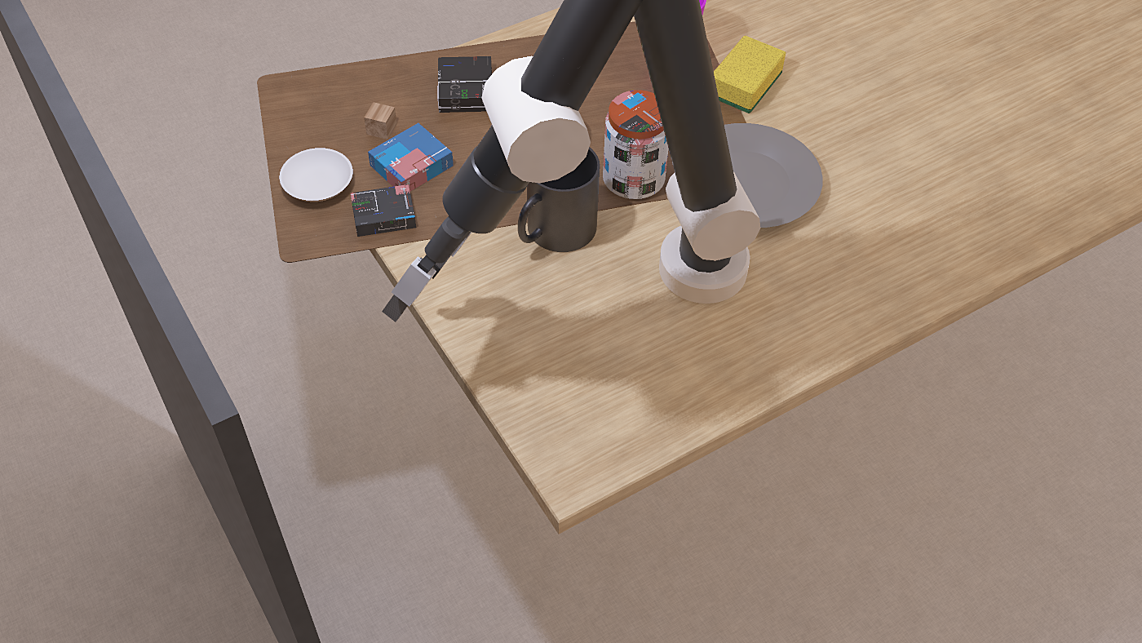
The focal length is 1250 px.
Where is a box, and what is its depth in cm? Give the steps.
Pixel: (410, 157)
Edge pixels: (381, 176), (440, 141)
Apparent size = √((440 - 381)² + (176 - 141)²) = 69 px
Physical size ≈ 9.1 cm
Distance = focal length · physical size / apparent size = 1250 · 9.1 / 69 = 164.9 cm
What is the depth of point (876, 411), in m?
2.20
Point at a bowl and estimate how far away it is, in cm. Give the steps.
Pixel: (316, 175)
Edge pixels: (280, 175), (351, 175)
Apparent size = 351 - 280 = 71 px
Physical size ≈ 9.2 cm
Distance = focal length · physical size / apparent size = 1250 · 9.2 / 71 = 162.0 cm
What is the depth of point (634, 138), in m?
1.52
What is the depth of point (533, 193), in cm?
149.2
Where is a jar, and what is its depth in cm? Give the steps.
Pixel: (635, 146)
Edge pixels: (633, 198), (639, 91)
Apparent size = √((639 - 633)² + (198 - 91)²) = 107 px
Physical size ≈ 13.6 cm
Distance = focal length · physical size / apparent size = 1250 · 13.6 / 107 = 158.9 cm
